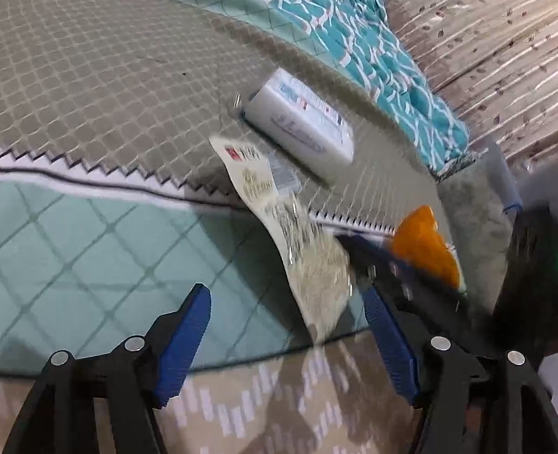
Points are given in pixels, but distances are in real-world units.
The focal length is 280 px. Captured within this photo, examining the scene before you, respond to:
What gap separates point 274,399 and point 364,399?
0.281ft

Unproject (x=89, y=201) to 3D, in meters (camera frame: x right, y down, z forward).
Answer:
(-0.087, -0.011, 0.107)

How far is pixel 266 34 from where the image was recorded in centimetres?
27.5

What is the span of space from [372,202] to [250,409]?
24.2 centimetres

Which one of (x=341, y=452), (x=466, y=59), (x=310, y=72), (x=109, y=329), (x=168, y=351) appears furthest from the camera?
(x=466, y=59)

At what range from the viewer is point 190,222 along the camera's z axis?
0.460 ft

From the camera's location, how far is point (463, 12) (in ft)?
2.973

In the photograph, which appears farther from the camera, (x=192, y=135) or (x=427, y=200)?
(x=427, y=200)

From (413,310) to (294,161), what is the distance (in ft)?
0.487

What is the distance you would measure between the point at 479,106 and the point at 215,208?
55.81 inches

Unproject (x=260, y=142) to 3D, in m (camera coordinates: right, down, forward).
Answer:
(-0.014, -0.064, 0.207)

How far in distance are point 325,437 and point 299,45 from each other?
40.4cm

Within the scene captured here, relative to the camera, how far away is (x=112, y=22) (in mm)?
148

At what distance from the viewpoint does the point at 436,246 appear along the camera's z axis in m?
0.211

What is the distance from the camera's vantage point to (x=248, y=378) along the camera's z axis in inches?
4.96

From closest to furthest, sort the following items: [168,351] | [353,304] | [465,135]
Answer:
1. [168,351]
2. [353,304]
3. [465,135]

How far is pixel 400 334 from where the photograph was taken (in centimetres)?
8.0

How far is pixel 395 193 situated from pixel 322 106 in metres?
0.184

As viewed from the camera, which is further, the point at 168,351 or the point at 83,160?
the point at 83,160

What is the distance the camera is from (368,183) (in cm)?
30.8

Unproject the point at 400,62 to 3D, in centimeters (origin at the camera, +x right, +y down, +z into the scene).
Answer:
(45.1, -61.3, 84.8)

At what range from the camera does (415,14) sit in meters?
1.107

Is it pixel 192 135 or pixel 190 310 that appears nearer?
pixel 190 310
